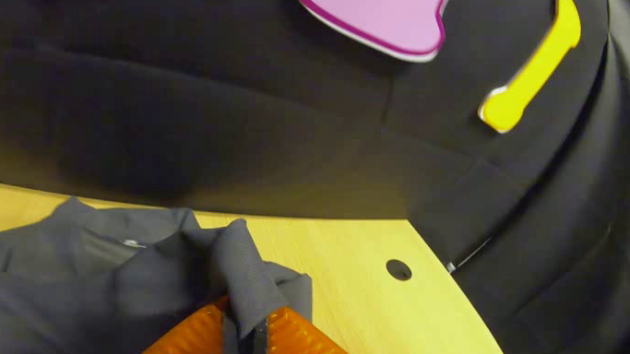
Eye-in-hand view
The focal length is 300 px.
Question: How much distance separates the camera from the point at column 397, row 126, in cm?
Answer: It's about 31 cm away.

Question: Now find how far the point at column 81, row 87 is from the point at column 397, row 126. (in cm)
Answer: Roughly 30 cm.

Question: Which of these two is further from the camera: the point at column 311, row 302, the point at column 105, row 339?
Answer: The more distant is the point at column 311, row 302.

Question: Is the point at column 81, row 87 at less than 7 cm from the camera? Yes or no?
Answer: No

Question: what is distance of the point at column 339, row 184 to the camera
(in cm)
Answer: I'd estimate 37 cm.

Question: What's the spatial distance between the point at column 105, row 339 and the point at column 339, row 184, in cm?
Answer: Roughly 32 cm in a straight line.

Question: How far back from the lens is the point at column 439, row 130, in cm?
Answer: About 34 cm.

